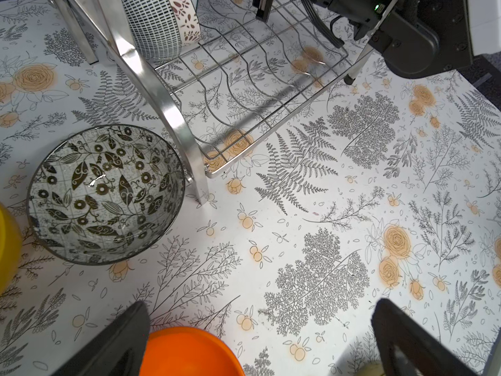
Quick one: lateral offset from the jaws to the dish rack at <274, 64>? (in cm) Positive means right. 2.6
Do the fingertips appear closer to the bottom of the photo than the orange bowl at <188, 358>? No.
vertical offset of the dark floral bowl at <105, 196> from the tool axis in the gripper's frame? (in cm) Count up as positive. -3.4
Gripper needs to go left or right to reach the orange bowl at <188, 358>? left
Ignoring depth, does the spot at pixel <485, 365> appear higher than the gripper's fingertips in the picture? No.
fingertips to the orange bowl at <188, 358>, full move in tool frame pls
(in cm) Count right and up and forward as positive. [-6.0, -12.8, 4.9]
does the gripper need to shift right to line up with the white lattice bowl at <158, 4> No.
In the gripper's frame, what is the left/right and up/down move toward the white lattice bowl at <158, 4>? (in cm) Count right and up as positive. [-9.0, 12.5]
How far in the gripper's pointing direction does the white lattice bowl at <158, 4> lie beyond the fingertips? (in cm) 18.8
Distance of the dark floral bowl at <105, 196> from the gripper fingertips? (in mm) 215
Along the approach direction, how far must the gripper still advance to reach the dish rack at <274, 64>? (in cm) 35.2
